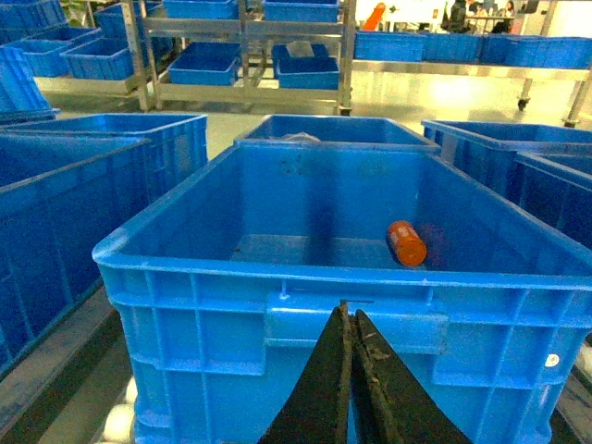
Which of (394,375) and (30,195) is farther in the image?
(30,195)

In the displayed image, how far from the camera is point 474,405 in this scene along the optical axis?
9.80 inches

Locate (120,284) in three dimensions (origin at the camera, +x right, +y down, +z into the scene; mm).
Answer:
(-109, 33, 223)

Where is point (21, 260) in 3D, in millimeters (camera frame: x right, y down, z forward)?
(-272, 29, 359)

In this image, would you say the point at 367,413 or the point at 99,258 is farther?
the point at 99,258

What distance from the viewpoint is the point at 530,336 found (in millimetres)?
226

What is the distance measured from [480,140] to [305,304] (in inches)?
24.14

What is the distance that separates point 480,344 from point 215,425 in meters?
0.19

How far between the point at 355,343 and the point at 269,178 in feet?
1.79

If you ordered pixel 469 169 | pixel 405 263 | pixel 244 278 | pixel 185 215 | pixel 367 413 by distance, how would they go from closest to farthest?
pixel 367 413 → pixel 244 278 → pixel 185 215 → pixel 405 263 → pixel 469 169

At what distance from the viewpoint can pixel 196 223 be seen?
0.39 m

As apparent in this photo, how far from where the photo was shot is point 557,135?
95.4cm

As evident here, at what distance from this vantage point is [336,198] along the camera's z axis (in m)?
0.62

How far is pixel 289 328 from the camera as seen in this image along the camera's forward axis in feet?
0.69

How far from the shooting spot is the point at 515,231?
1.050ft

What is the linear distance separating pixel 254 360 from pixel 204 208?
220 millimetres

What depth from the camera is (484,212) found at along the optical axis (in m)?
0.38

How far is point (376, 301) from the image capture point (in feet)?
0.70

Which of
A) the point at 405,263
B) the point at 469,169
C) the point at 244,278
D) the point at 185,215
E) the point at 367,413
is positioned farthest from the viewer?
the point at 469,169

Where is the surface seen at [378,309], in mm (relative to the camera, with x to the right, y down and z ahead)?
(43, 44, 209)

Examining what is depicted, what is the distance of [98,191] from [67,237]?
0.09m

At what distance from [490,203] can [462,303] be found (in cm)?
19.1

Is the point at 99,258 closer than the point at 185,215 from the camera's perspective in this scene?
Yes
